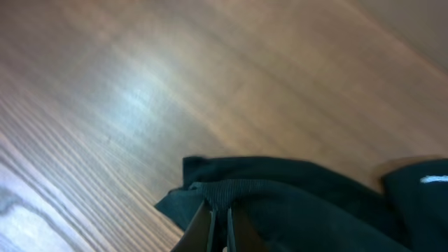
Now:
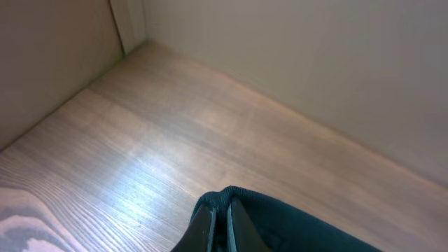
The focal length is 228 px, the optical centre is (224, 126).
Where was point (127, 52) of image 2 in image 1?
out of view
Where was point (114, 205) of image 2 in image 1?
[72, 108]
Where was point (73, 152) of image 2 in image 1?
[12, 20]
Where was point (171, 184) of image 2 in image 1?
[159, 90]
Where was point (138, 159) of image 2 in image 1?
[113, 47]
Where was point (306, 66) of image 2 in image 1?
out of view
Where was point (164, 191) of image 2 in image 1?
[147, 98]
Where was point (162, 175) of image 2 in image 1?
[146, 74]
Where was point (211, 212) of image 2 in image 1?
on the gripper
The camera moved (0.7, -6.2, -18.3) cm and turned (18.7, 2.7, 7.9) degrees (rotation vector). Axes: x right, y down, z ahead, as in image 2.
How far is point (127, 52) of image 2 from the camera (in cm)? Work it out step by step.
Same point in image 1: out of view, so can't triangulate
Depth by eye ≈ 74.0 cm
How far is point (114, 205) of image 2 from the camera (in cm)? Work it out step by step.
Same point in image 1: (72, 108)
Lens distortion: small
Corrected for the turn = (72, 108) rotated by (-18.7, -2.7, -7.9) degrees = (53, 208)
Shift in x = 53 - 114 = -61 px
Pixels from centre = 53 - 224 = -171 px
Depth = (focal length · move right - pixels from centre · move ahead) / shift = (228 · 0.7 - (-171) · (-18.3)) / (-61) = (159.6 - 3129.3) / (-61) = -2969.7 / (-61) = 48.7 cm
